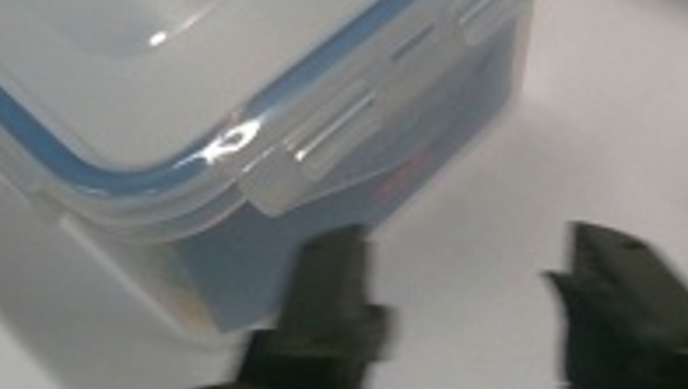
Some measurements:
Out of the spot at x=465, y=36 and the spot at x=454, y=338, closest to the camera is the spot at x=465, y=36.
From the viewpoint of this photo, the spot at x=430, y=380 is 16.8 centimetres away.
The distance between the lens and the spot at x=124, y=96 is 13.5 centimetres.
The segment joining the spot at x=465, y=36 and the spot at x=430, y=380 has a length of 7.5 centimetres.
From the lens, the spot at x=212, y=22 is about 14.2 centimetres away.
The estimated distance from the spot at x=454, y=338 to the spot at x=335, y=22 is 7.7 centimetres.
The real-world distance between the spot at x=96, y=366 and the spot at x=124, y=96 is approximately 7.6 centimetres.
